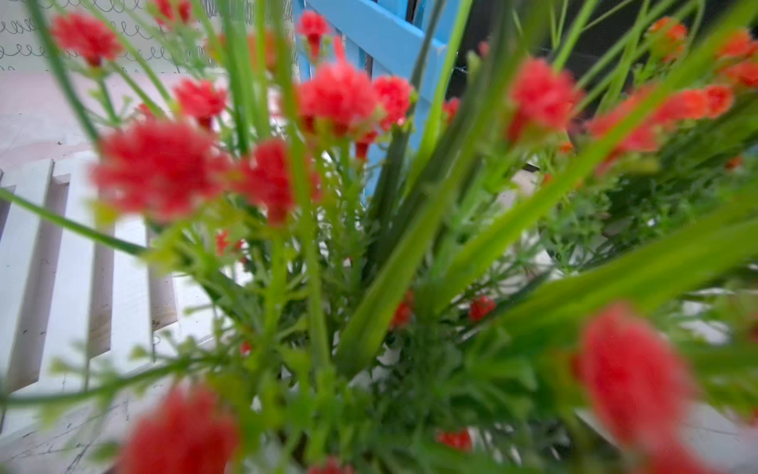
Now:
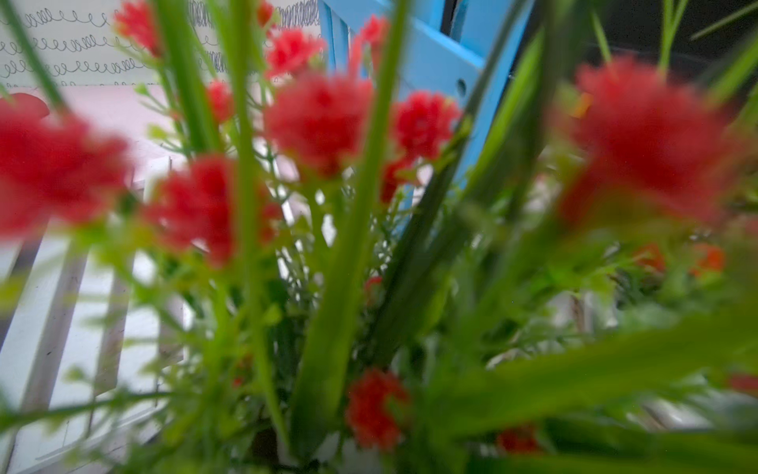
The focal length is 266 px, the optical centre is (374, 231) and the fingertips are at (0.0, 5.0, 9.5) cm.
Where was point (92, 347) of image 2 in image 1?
[78, 321]
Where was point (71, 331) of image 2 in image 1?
[52, 309]
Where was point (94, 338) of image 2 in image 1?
[79, 314]
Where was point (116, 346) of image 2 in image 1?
[101, 319]
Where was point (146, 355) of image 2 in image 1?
[140, 325]
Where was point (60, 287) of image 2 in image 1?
[33, 269]
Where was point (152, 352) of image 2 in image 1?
[145, 322]
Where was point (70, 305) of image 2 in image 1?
[46, 285]
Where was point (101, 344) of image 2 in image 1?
[88, 318]
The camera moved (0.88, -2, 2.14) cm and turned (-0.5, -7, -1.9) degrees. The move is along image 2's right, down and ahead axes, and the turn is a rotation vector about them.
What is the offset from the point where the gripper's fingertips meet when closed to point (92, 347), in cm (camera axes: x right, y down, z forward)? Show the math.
Same point in image 1: (78, 321)
Lens distortion: small
Corrected for the turn = (78, 321) rotated by (0.5, 7, 1.9) degrees = (141, 300)
Shift in x = 141 − 92 = 49 px
Pixels from centre = 141 − 374 = -233 px
Depth = (focal length × move right − pixels from centre × move ahead) / shift = (266 × 0.88 − (-233) × 2.14) / 49 = (234.08 − (-498.62)) / 49 = 732.7 / 49 = 15.0 cm
Right of the camera ≈ -15.9 cm
Down from the camera ≈ 6.2 cm
Offset = (right, down, depth) − fingertips = (-15.9, 6.2, 15.0) − (0.0, 5.0, 9.5) = (-15.9, 1.2, 5.5) cm
Between the fingers? no
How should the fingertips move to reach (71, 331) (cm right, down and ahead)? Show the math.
Same point in image 1: (52, 309)
Lens distortion: small
Corrected for the turn = (52, 309) rotated by (0.5, 7, 1.9) degrees = (121, 288)
Shift in x = 121 − 71 = 50 px
Pixels from centre = 121 − 374 = -253 px
Depth = (focal length × move right − pixels from centre × move ahead) / shift = (266 × 0.88 − (-253) × 2.14) / 50 = (234.08 − (-541.42)) / 50 = 775.5 / 50 = 15.5 cm
Right of the camera ≈ -17.8 cm
Down from the camera ≈ 5.5 cm
Offset = (right, down, depth) − fingertips = (-17.8, 5.5, 15.5) − (0.0, 5.0, 9.5) = (-17.8, 0.5, 6.0) cm
Between the fingers? no
